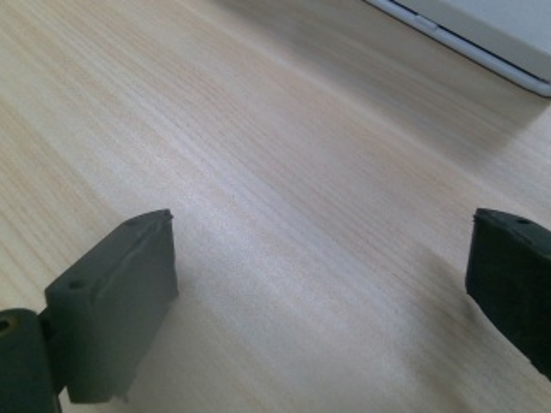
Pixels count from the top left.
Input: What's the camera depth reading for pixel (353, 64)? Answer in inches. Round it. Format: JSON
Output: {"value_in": 6}
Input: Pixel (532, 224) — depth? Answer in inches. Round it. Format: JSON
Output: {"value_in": 3}
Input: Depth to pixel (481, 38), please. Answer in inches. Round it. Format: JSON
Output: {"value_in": 6}
